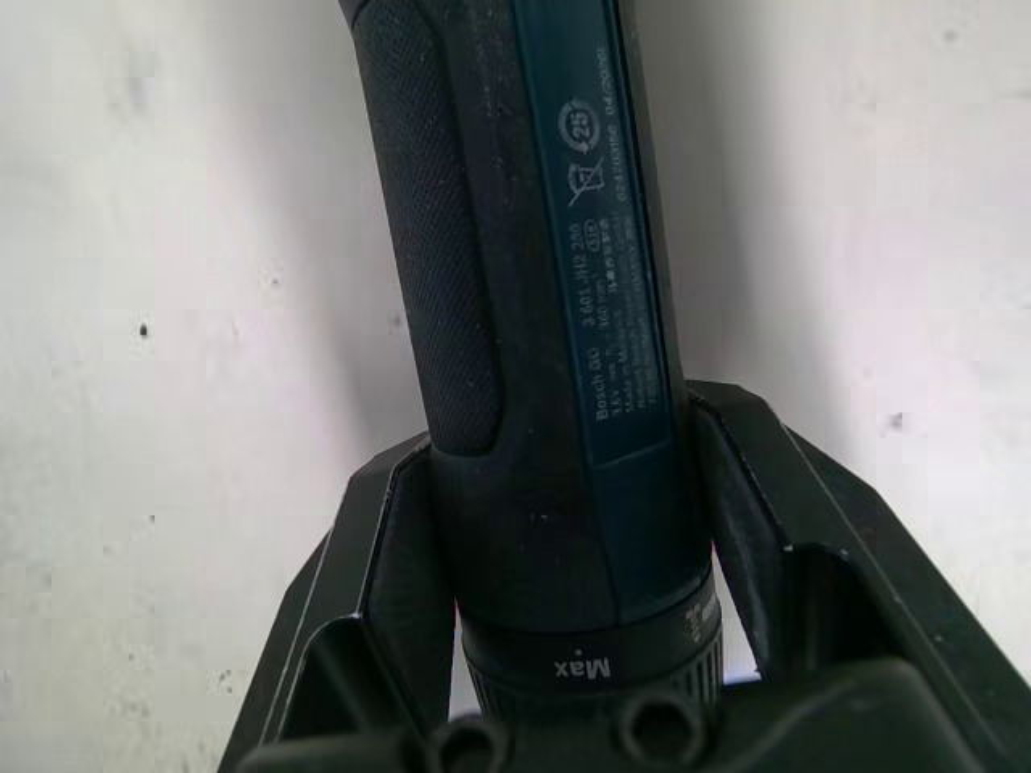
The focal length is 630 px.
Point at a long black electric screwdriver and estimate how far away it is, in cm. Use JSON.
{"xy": [506, 103], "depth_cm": 6.5}
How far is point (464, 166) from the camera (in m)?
0.067
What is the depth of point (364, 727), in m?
0.064
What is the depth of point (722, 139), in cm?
9.5
